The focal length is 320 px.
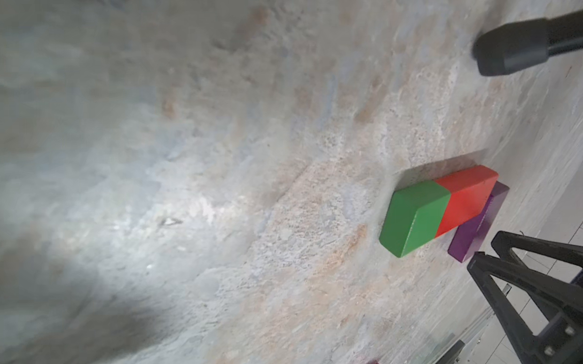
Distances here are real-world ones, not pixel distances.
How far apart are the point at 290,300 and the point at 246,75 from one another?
9.2cm

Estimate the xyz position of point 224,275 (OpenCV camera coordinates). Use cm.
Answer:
(-2.1, 2.9, 10.7)

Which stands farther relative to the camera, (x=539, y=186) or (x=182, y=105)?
(x=539, y=186)

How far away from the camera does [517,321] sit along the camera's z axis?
19.7 cm

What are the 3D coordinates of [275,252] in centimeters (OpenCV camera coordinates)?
(-0.5, 2.5, 11.6)

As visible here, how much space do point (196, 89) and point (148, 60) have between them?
10mm

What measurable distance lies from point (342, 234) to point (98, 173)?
9.3 centimetres

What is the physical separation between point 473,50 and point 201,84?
11.9 cm

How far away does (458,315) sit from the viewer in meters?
0.41

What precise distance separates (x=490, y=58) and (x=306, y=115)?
0.09 m

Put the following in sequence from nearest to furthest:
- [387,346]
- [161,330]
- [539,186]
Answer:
[161,330] → [387,346] → [539,186]

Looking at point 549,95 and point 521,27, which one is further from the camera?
point 549,95

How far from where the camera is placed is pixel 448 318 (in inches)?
14.54

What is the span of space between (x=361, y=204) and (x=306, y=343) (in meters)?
0.08

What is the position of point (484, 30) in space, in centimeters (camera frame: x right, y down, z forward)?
(8.3, -6.1, 12.9)

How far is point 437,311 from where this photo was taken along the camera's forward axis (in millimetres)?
315

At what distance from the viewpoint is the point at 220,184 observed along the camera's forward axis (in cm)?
9.0

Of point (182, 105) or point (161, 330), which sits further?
point (161, 330)

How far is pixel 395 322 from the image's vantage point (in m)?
0.24

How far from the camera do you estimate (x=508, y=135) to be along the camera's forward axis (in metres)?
0.20

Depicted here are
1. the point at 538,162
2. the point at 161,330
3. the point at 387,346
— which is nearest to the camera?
the point at 161,330

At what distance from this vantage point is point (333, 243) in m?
0.14

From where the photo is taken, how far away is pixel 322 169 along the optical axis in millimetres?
111
